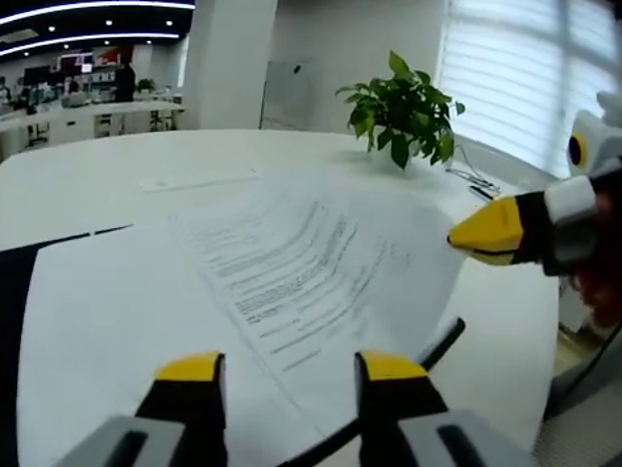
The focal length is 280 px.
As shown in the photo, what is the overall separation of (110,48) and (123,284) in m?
7.338

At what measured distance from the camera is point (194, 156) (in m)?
0.608

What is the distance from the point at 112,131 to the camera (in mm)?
3368

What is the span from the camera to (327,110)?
2.976 meters

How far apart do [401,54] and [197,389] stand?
2.928 meters

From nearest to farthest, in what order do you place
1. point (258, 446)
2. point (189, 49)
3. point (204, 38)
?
point (258, 446), point (204, 38), point (189, 49)

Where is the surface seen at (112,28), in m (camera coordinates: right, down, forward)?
(-4.300, -4.580, 3.645)

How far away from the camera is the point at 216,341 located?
0.585ft

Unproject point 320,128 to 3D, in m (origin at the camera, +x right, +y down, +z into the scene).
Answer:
(0.129, -1.233, 3.108)

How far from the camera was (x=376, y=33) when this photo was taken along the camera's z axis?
2.307 metres

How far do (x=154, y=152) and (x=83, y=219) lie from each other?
15.09 inches

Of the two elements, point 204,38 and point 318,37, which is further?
point 318,37

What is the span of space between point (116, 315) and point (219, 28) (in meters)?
2.853

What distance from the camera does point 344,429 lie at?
143mm

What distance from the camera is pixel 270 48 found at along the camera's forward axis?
3.409 meters

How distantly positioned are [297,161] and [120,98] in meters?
4.123

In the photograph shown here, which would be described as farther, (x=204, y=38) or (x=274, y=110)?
(x=274, y=110)

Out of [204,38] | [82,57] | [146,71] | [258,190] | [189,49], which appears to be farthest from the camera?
[146,71]

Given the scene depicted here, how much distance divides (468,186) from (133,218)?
1.044 meters

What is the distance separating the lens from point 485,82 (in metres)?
1.732

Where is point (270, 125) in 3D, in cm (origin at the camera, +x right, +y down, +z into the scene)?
(-53.1, -145.8, 353.7)

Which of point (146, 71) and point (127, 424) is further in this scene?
point (146, 71)

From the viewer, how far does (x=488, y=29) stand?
4.990 ft
